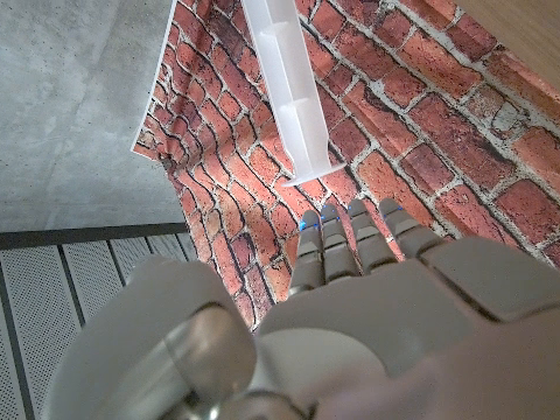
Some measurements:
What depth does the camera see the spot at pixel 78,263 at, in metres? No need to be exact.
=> 1.31 m
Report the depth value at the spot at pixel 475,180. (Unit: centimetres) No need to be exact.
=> 42 cm
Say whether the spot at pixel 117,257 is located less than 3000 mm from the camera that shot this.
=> yes
